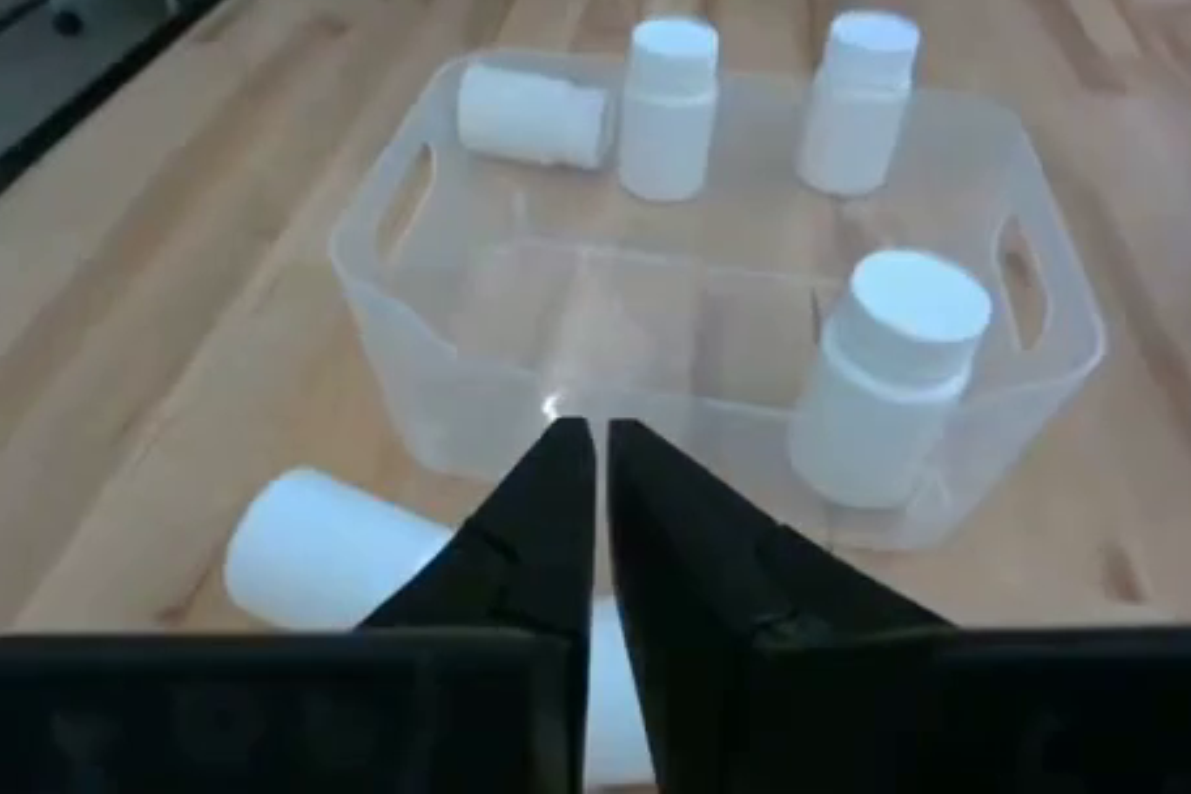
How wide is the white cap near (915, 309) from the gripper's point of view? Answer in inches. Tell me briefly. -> Side to side, the width of the white cap near (915, 309) is about 1.3 inches.
